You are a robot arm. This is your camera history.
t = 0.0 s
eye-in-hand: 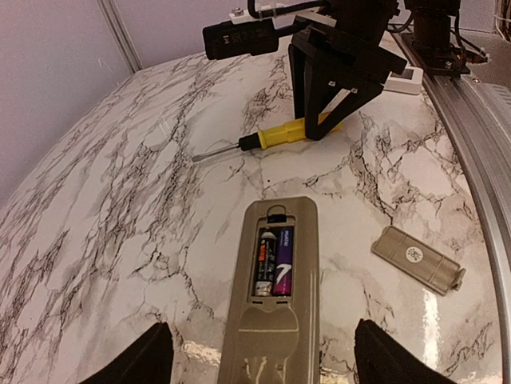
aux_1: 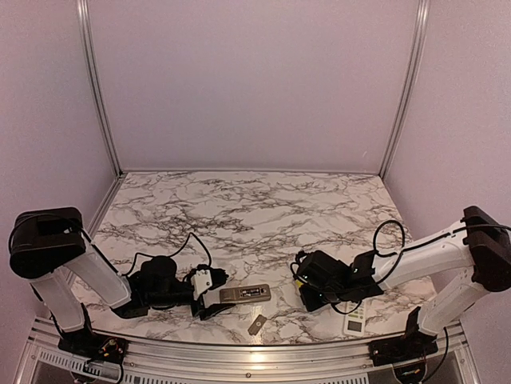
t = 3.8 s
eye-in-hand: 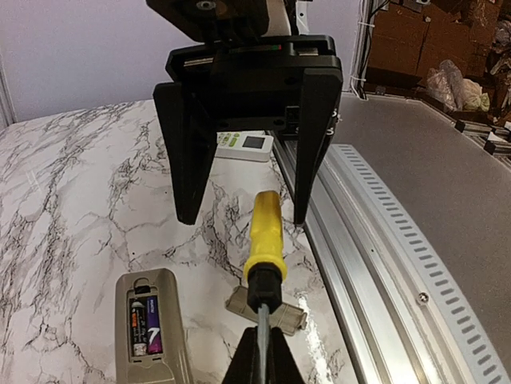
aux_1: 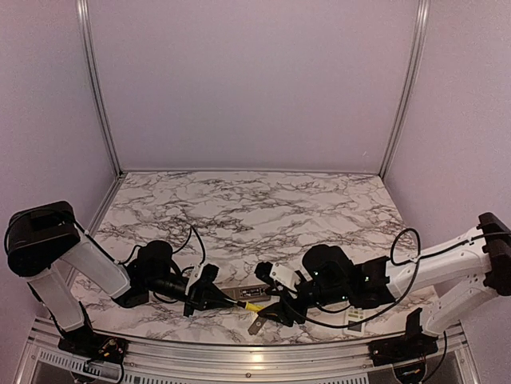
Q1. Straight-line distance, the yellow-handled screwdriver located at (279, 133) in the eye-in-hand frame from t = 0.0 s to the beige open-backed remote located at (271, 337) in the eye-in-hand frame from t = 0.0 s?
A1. About 17.9 centimetres.

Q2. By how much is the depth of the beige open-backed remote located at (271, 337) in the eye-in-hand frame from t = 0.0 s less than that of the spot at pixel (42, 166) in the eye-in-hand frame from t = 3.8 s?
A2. 22.7 centimetres.

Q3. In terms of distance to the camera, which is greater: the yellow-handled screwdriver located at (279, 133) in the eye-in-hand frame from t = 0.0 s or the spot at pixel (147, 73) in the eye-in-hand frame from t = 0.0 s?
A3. The spot at pixel (147, 73) in the eye-in-hand frame from t = 0.0 s.

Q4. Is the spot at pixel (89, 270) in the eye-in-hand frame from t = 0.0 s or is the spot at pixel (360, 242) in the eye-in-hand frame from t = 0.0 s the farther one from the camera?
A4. The spot at pixel (89, 270) in the eye-in-hand frame from t = 0.0 s.

